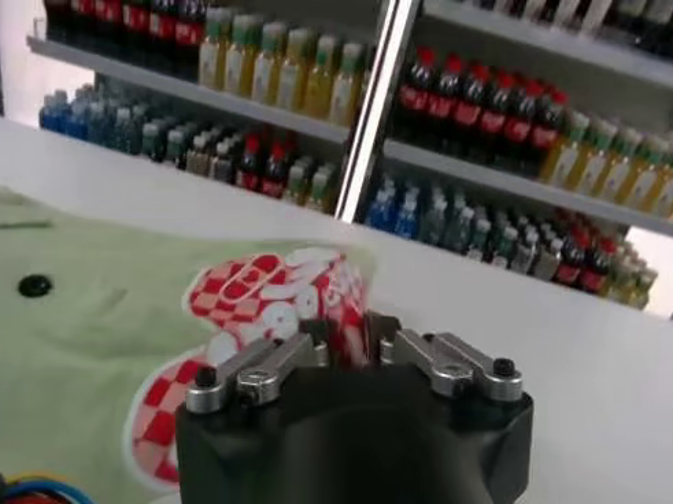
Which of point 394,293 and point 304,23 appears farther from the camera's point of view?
point 304,23

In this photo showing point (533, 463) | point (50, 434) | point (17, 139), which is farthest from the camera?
point (17, 139)

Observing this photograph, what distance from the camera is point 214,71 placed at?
4.037 feet

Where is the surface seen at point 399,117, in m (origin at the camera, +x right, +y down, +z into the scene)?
(0.170, -0.362, 1.218)

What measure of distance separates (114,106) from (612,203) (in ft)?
4.707

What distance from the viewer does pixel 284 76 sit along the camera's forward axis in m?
1.207

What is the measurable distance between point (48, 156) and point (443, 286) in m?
0.388

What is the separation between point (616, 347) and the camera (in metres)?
0.387

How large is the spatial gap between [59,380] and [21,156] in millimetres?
293

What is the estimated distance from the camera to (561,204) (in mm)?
1215

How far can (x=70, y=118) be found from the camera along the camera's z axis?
1.313 m

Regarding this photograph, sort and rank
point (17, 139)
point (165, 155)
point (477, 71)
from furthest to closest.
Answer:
point (165, 155) → point (477, 71) → point (17, 139)

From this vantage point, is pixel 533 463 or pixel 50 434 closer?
pixel 50 434

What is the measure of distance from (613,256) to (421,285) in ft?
3.701

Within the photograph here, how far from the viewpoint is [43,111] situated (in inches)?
52.47

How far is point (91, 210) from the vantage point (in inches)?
14.69

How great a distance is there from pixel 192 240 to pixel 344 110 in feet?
3.074

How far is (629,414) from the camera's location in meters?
0.312

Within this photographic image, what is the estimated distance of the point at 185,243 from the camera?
0.348 m

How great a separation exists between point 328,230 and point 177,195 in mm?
145

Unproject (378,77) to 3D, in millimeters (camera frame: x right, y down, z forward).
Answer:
(99, -405, 1053)

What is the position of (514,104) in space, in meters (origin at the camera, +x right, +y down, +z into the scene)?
(0.464, -0.383, 1.163)

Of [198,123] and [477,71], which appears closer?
[477,71]
